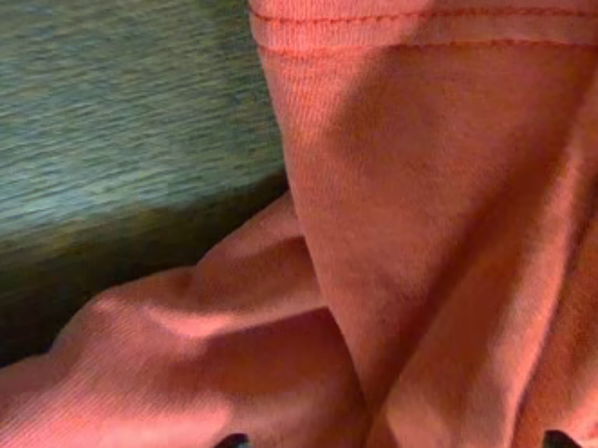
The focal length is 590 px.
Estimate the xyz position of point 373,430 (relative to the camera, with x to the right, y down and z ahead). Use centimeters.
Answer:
(1.8, 4.9, 13.7)

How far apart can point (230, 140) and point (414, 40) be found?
4.2 centimetres

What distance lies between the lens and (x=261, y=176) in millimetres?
129

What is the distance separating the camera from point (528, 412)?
12.2cm

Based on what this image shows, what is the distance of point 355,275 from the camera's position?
0.124m

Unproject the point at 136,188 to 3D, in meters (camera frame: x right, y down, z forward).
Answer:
(-0.033, -0.007, 0.130)

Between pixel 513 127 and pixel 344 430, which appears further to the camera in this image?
pixel 344 430

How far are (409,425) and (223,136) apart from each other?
7.3 centimetres

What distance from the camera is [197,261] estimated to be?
0.139 metres

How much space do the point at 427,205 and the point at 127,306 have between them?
0.065m

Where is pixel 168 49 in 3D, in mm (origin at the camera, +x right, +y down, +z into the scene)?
(-23, -32, 116)

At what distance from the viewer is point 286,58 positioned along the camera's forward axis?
0.355ft

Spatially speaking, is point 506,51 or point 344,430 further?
point 344,430

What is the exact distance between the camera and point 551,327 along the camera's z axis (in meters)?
0.119

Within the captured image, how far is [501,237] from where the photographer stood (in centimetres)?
11.7

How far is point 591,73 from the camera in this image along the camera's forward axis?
0.366ft

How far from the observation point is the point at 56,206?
0.132 m

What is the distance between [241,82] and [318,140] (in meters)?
0.019

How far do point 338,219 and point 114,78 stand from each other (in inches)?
1.95
